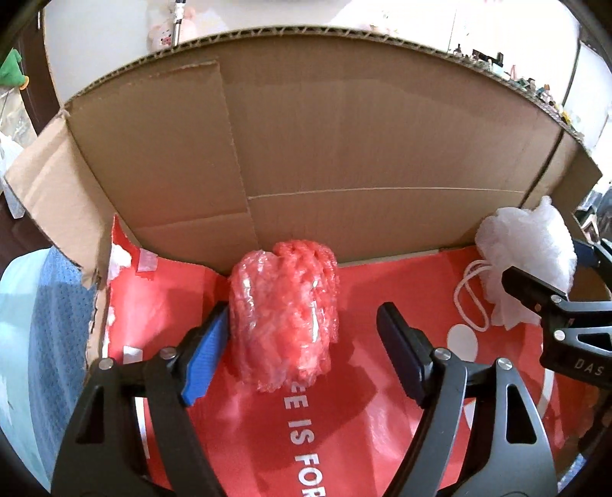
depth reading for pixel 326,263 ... 115 millimeters
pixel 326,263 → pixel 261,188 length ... 48 millimeters
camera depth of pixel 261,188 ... 93 millimeters
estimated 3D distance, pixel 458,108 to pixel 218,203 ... 109 millimeters
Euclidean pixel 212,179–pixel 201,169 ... 6 millimeters
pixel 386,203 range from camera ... 112 millimeters
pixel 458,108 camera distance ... 68 millimeters
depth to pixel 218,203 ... 95 millimeters
